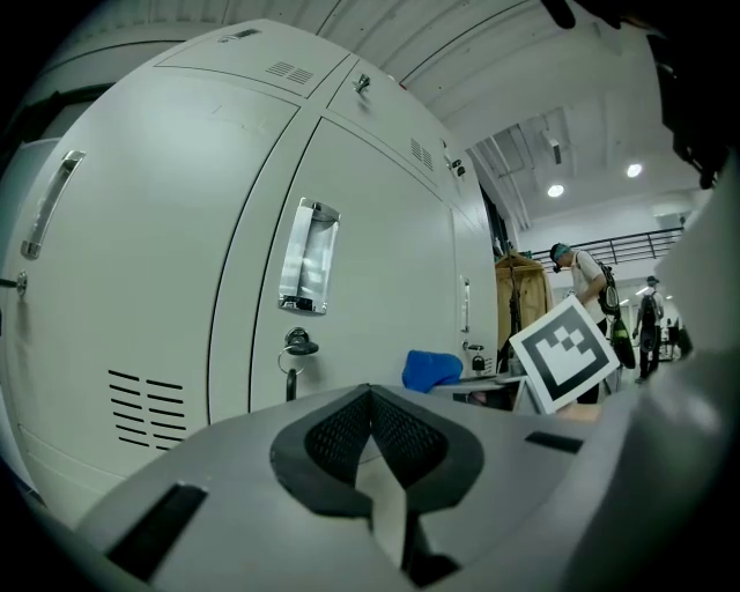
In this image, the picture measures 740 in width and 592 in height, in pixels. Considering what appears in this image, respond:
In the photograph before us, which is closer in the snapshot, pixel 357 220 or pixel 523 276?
pixel 357 220

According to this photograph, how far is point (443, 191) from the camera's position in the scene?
330 mm

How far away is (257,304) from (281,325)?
25 mm

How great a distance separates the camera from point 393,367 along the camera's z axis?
194 mm

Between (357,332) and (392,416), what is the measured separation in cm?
9.5

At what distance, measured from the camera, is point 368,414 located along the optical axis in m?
0.098

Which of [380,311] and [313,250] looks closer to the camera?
[313,250]

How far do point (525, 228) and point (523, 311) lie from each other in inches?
258.10

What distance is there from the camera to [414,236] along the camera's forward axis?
24.3cm

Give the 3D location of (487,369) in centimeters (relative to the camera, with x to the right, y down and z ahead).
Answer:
(30.4, 18.7, 38.1)

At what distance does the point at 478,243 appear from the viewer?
0.412 metres

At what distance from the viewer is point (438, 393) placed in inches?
6.33

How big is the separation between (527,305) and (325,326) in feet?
5.098

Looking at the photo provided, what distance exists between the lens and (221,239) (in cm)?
10.7

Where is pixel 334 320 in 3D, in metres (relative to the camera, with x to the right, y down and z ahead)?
(-0.032, 0.022, 0.158)

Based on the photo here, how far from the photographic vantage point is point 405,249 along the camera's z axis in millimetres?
227

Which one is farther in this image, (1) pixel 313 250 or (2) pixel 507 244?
(2) pixel 507 244

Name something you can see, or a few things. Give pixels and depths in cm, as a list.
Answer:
- cloth (433, 368): 18.3 cm
